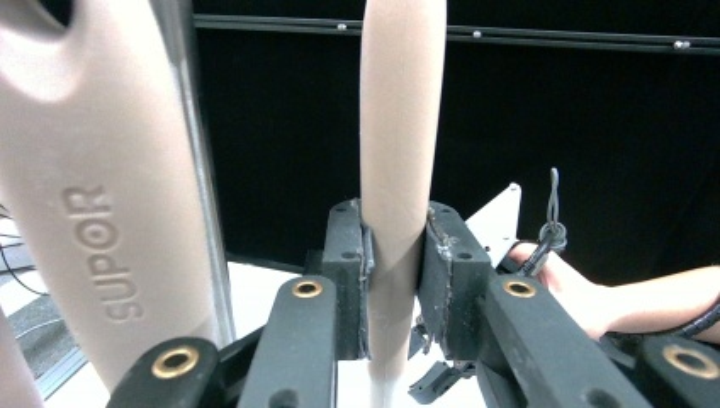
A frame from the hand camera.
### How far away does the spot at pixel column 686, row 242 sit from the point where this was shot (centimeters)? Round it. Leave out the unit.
114

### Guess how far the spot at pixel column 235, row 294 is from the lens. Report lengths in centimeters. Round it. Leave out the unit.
56

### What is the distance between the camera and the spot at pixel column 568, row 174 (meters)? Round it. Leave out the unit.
1.12

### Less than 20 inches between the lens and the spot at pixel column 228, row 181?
No.

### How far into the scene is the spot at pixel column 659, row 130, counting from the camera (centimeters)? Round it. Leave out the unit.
103

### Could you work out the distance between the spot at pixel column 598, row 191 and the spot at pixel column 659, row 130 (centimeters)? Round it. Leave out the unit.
22

